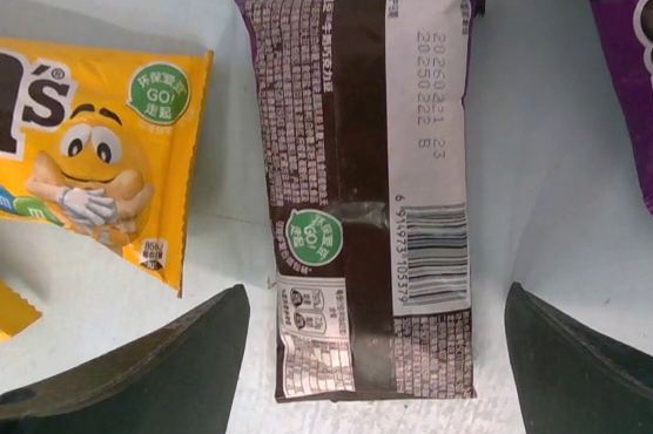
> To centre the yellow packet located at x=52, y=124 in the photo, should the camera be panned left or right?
Left
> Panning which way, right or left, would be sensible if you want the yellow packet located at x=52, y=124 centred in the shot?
Left
